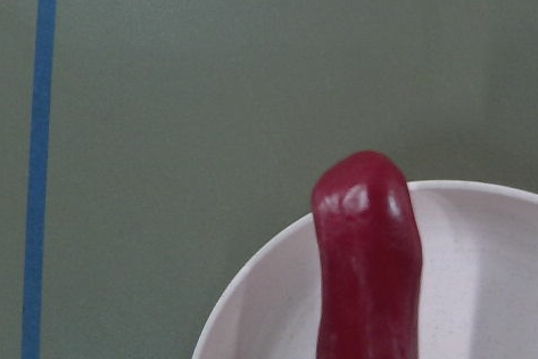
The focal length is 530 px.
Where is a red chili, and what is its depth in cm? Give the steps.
Position in the image: (369, 244)
Edge pixels: (321, 266), (421, 264)
Size in the image = √((421 − 321)² + (266 − 264)²) = 100 px
Actual size ≈ 2.7 cm
Distance from the camera = focal length × actual size ÷ size in the image = 530 × 2.7 ÷ 100 = 14.3 cm
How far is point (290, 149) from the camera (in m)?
0.230
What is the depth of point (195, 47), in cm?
24.2
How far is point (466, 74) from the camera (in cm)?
21.4
